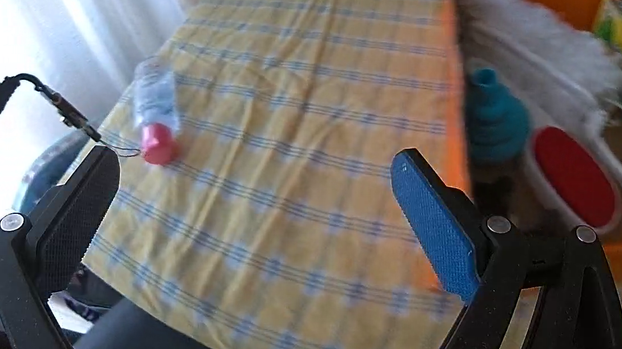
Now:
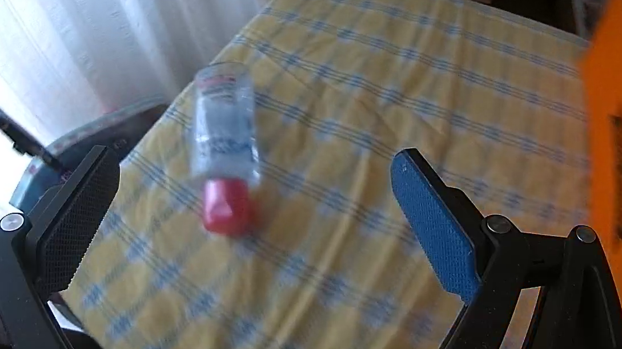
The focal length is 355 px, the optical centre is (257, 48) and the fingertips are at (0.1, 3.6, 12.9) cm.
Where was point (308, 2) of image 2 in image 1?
[216, 10]
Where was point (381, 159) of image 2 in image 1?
[262, 102]
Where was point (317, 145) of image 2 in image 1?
[217, 100]
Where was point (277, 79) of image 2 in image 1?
[192, 64]
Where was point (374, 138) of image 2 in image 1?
[257, 90]
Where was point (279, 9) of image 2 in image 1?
[194, 19]
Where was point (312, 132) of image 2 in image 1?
[214, 93]
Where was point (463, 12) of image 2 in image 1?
out of view
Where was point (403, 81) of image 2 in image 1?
[281, 51]
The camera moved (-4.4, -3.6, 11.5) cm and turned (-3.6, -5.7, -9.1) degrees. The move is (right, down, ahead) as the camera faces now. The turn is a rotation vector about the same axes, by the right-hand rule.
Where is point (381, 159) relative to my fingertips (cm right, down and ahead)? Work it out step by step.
Same point in image 1: (262, 102)
Lens distortion: too large to triangulate
Estimated depth ≈ 18.7 cm
Right of the camera ≈ 7.1 cm
Down from the camera ≈ 6.4 cm
Offset = (right, down, depth) - fingertips = (7.1, 6.4, 18.7) - (0.1, 3.6, 12.9) = (7.0, 2.8, 5.8) cm
If I closed now, would that point be between the fingertips? no
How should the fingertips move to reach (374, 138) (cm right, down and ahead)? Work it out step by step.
Same point in image 1: (257, 90)
Lens distortion: too large to triangulate
Estimated depth ≈ 19.9 cm
Right of the camera ≈ 7.0 cm
Down from the camera ≈ 5.4 cm
Offset = (right, down, depth) - fingertips = (7.0, 5.4, 19.9) - (0.1, 3.6, 12.9) = (6.9, 1.8, 7.0) cm
If I closed now, would that point be between the fingertips? no
